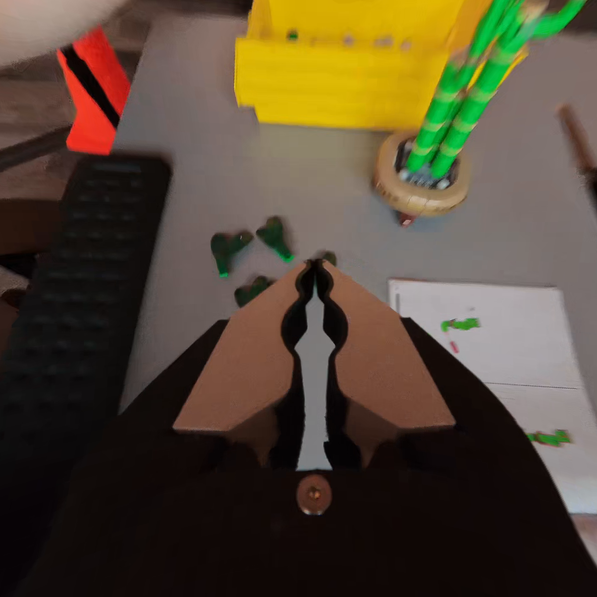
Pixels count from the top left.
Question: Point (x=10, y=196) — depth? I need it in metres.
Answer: ~1.210 metres

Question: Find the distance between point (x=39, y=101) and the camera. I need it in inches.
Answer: ~54.1 inches

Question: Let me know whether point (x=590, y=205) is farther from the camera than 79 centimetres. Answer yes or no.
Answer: no

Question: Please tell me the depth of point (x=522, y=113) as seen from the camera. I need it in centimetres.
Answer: ~37.1 centimetres

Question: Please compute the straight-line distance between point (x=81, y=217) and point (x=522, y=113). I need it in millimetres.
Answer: ~552 millimetres

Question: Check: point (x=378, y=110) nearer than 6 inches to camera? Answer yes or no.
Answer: no

